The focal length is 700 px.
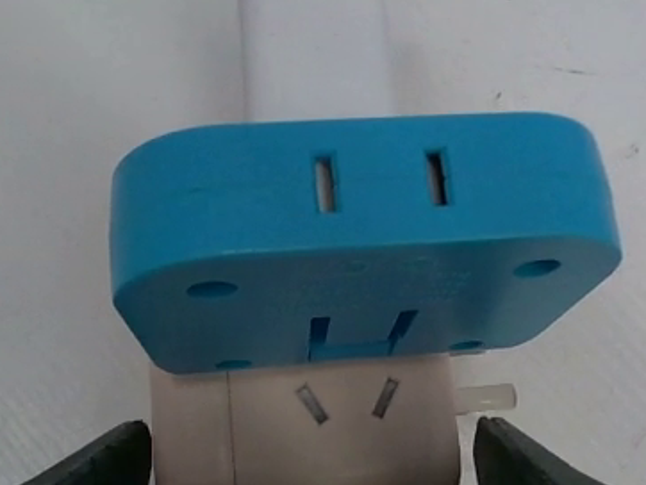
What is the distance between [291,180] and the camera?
0.08 m

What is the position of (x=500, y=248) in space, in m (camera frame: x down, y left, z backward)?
(0.001, -0.021, -0.081)

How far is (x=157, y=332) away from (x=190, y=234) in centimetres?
2.5

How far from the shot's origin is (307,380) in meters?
0.12

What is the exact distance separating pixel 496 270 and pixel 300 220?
27 mm

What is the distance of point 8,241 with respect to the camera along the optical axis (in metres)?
0.19

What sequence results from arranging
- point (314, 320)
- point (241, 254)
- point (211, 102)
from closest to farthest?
point (241, 254)
point (314, 320)
point (211, 102)

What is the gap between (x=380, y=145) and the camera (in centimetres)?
8.1

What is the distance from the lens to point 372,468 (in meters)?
0.12

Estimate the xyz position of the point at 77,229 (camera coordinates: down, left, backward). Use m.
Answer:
(-0.003, 0.065, -0.189)

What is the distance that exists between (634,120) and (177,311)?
16.8 centimetres

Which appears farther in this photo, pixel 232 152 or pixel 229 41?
pixel 229 41

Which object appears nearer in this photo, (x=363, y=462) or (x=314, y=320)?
(x=314, y=320)

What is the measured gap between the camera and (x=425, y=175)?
80 millimetres

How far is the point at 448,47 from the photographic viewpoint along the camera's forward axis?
0.682 feet

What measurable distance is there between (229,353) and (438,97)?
0.396 feet

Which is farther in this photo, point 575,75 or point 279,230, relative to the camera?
point 575,75

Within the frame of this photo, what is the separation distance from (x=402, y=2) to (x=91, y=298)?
4.79 inches

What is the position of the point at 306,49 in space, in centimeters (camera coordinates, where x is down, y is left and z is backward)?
(-3.9, 0.3, -14.7)

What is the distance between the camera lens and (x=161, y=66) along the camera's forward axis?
0.657 ft

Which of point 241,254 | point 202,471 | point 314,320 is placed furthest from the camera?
point 202,471

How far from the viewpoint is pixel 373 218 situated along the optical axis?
0.08 meters

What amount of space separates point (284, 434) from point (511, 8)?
0.494ft
